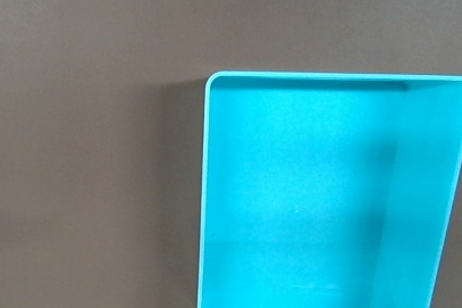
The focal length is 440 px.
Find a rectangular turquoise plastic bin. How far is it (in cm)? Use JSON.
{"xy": [330, 169], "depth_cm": 50.5}
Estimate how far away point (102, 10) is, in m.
0.458
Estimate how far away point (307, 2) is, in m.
0.454
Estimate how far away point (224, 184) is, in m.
0.511
